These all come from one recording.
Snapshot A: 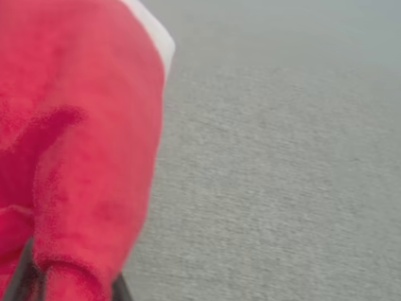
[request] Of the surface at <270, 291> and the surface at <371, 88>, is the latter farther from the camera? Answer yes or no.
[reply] yes
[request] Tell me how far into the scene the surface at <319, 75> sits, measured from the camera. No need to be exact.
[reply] 339mm
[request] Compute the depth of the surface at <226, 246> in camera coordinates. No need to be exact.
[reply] 194mm
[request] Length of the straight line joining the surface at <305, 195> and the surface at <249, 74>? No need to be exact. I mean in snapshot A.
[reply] 96mm
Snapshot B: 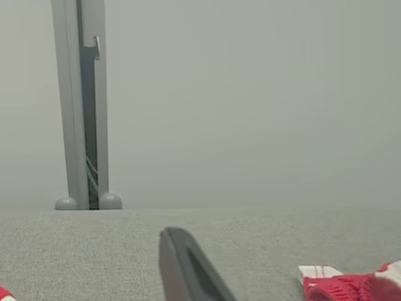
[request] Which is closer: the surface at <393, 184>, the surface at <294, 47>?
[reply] the surface at <294, 47>
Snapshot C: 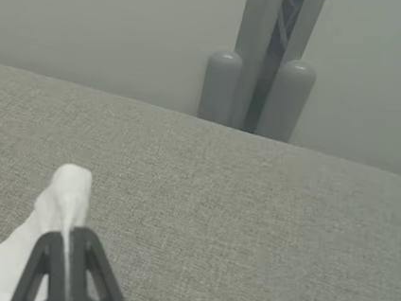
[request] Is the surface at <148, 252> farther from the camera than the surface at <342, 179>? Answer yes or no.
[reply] no
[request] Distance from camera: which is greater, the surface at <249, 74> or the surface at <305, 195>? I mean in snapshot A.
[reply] the surface at <249, 74>
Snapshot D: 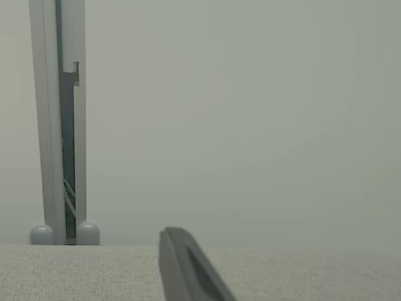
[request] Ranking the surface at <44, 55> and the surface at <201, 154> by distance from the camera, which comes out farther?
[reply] the surface at <201, 154>
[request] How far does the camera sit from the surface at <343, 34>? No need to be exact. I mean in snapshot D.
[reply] 731mm
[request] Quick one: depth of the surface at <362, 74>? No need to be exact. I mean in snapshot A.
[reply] 366mm
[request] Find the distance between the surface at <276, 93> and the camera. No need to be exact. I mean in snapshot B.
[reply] 784mm
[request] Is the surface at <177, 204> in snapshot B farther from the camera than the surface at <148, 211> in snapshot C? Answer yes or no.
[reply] yes
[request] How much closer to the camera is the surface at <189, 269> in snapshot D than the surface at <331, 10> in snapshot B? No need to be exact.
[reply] 657mm
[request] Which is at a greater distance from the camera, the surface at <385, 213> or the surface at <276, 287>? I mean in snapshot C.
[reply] the surface at <385, 213>
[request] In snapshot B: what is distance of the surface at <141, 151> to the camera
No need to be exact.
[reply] 784mm
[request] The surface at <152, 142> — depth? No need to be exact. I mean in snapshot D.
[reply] 731mm
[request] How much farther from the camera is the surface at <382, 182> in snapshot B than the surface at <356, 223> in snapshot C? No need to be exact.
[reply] 604mm
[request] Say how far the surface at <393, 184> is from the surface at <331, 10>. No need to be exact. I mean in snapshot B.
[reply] 309mm
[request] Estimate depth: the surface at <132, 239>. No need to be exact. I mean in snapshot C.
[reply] 232mm
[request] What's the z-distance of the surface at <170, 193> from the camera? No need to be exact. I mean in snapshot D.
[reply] 767mm
